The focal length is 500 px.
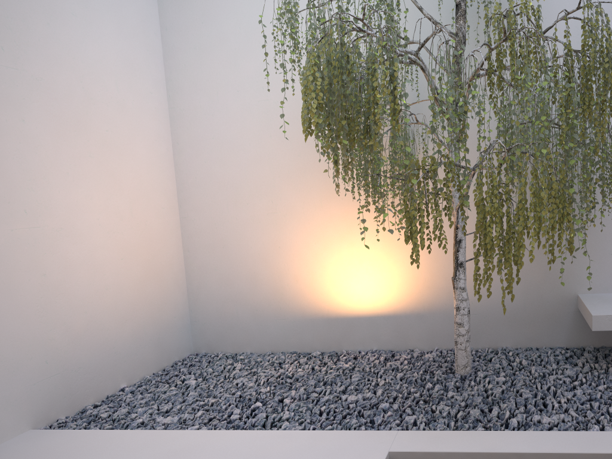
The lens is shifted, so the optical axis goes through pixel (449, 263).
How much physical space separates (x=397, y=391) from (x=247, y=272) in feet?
5.87

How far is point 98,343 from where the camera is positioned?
130 inches

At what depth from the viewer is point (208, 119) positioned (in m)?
4.00

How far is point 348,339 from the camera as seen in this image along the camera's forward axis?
410 cm

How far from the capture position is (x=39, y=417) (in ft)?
9.46

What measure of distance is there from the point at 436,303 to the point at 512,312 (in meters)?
0.60

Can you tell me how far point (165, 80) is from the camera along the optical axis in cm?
400

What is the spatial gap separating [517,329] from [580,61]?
6.70 feet

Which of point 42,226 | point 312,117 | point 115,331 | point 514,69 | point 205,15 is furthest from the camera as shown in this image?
point 205,15

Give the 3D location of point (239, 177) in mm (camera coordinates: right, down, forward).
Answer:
(-1678, -692, 4032)

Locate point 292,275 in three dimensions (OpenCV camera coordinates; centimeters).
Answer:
(-126, 10, 409)

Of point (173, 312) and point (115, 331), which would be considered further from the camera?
point (173, 312)

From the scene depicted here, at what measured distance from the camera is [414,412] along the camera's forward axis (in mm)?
2884

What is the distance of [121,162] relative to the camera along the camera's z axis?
11.6 feet

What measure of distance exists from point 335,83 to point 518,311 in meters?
2.30

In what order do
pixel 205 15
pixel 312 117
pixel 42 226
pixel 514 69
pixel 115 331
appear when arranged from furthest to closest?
pixel 205 15 > pixel 115 331 > pixel 42 226 > pixel 514 69 > pixel 312 117

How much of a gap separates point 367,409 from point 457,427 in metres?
0.61

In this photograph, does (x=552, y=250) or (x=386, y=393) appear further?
(x=386, y=393)

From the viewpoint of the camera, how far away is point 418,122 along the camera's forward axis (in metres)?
3.13

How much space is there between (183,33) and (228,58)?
1.38 feet

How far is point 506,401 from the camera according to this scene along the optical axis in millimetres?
2892

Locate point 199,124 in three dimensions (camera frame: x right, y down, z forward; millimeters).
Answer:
(-2000, -1110, 4015)

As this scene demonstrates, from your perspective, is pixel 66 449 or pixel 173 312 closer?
pixel 66 449
